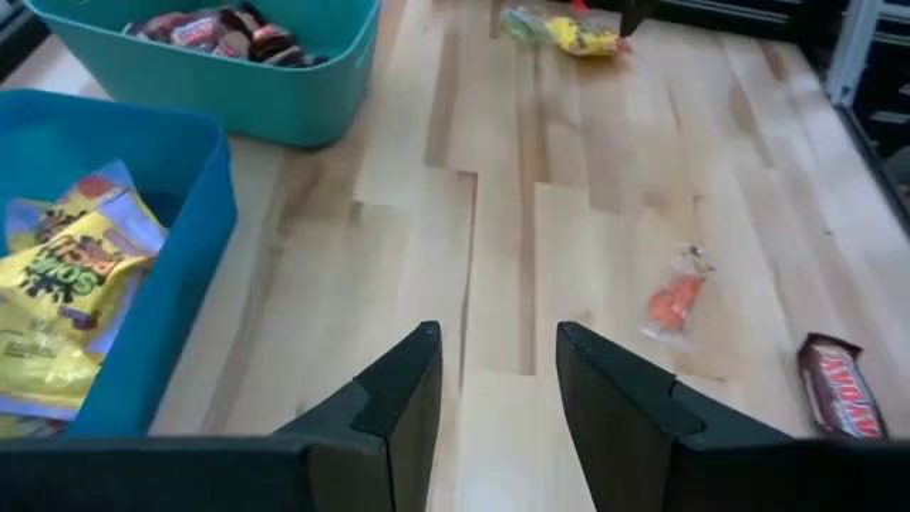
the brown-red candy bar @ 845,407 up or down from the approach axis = down
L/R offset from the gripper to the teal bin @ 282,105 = left by 0.125 metres
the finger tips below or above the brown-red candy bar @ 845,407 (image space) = above
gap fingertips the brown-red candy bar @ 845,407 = 0.268 metres
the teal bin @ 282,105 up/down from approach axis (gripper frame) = up by 0.048 metres
